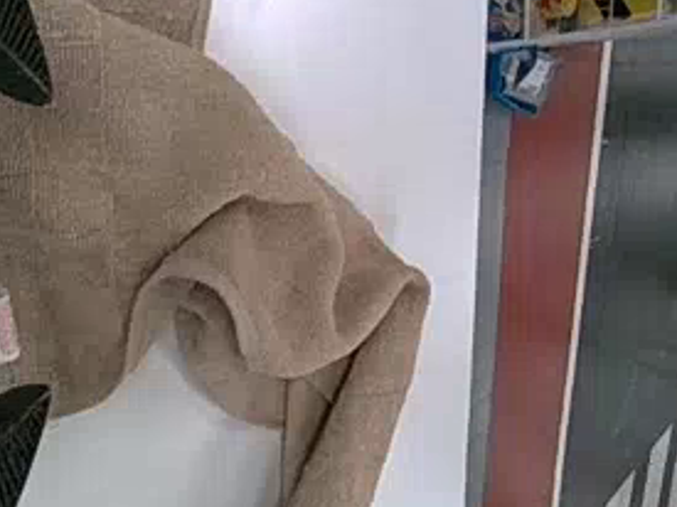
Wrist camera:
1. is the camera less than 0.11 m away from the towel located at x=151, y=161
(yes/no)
No.
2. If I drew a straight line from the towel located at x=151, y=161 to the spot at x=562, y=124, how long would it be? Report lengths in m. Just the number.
2.62
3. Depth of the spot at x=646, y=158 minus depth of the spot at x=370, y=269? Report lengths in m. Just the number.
3.13
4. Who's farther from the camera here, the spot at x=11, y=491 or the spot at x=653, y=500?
spot at x=653, y=500
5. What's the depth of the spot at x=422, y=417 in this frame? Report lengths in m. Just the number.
0.48
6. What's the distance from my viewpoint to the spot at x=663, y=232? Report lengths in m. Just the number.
3.96
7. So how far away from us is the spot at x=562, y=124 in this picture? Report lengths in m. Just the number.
2.55
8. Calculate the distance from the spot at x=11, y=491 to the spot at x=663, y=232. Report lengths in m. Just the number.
4.46
